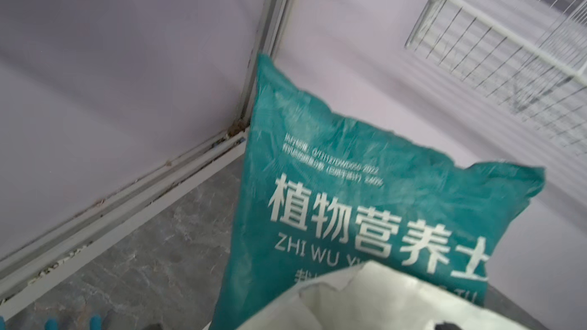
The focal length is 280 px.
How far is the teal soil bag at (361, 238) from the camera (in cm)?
17.9
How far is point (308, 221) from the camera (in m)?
0.18
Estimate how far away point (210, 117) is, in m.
0.50
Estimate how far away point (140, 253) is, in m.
0.31
